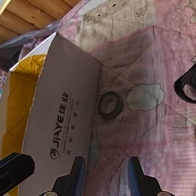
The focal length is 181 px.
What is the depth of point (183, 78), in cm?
21.3
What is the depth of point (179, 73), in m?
0.243
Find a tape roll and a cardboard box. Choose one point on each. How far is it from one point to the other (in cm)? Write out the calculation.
Tape roll: at (110, 104), depth ≈ 31.1 cm
Cardboard box: at (62, 120), depth ≈ 27.8 cm
Gap in the image plane ≈ 8.1 cm
Depth gap = 31.1 - 27.8 = 3.3 cm
Straight-line distance = sqrt(gap in the image plane^2 + depth gap^2) = sqrt(8.1^2 + 3.3^2) = 8.7 cm
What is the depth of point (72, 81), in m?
0.301
